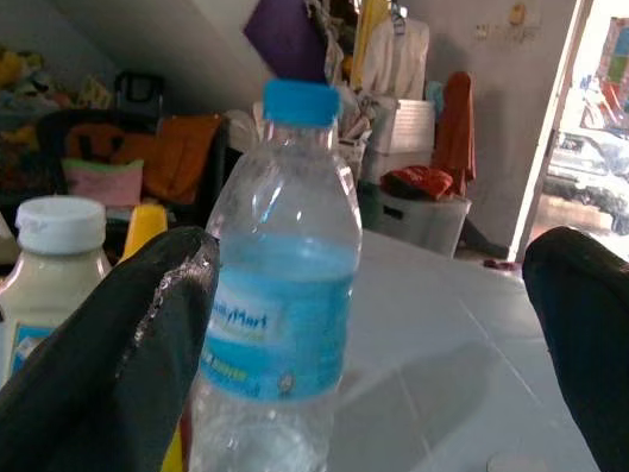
distance camera to pixel 318,466	8.2 inches
pixel 124,351 range from camera	2.5 inches
camera range to pixel 288,394	7.2 inches
shallower of pixel 404,417 and pixel 48,244	Pixel 48,244
viewer distance to pixel 31,236	9.0 inches
lens-to-pixel 498,428 distance	13.4 inches
pixel 48,244 to pixel 498,428 dist	12.1 inches
d(pixel 404,417, pixel 288,394)	7.4 inches
